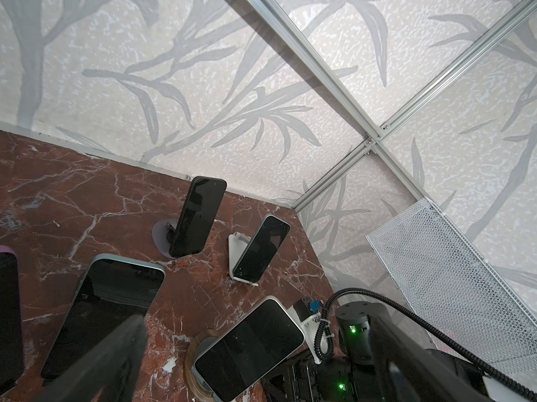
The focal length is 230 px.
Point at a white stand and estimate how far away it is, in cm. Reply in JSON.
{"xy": [237, 240], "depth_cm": 56.0}
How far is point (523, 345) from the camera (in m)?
0.46
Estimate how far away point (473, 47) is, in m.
0.61
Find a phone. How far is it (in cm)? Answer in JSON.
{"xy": [266, 337], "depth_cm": 29.2}
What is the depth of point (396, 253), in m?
0.61
